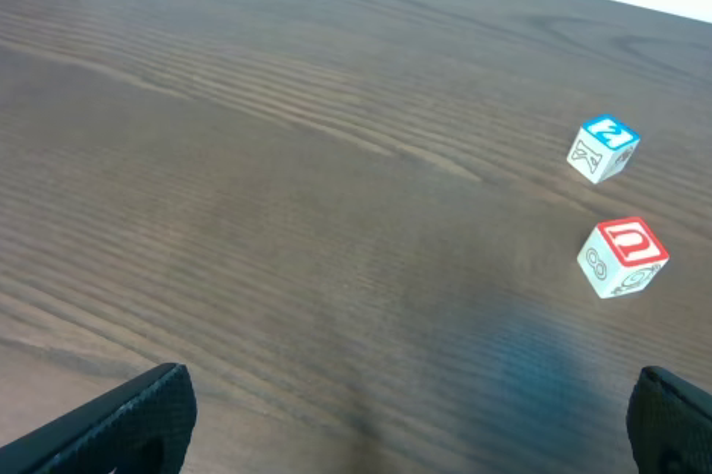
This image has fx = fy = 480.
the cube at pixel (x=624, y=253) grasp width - 0.042 m
